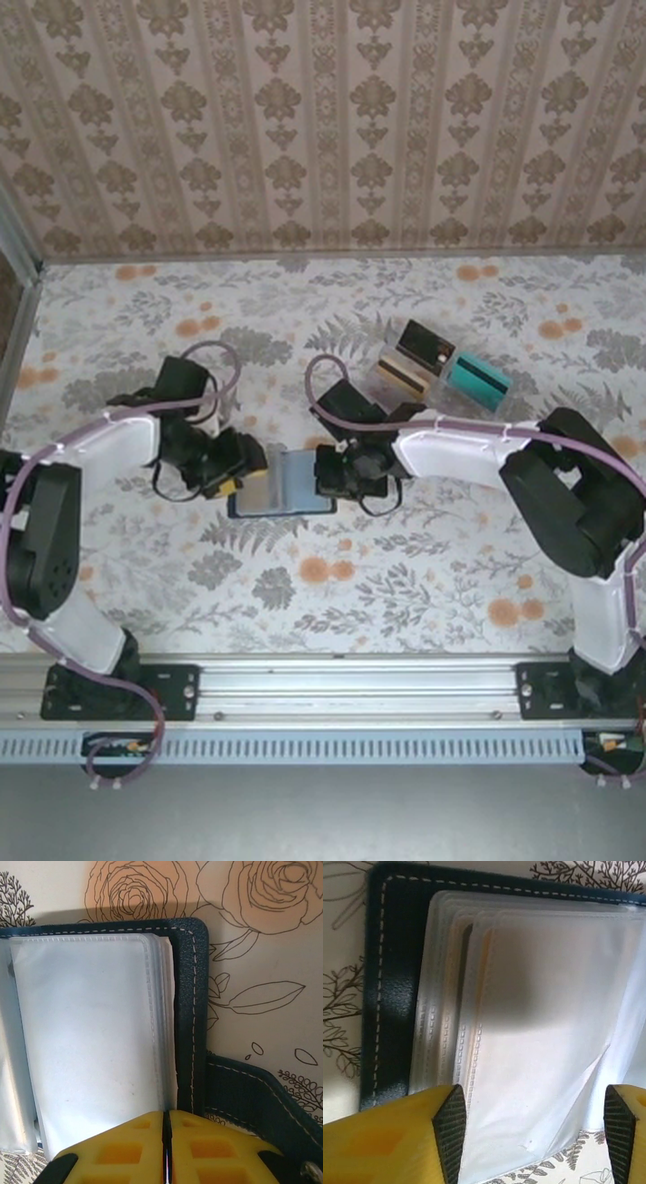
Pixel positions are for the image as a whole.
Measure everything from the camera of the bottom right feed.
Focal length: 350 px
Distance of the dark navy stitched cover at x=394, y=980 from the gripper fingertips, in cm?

4.8

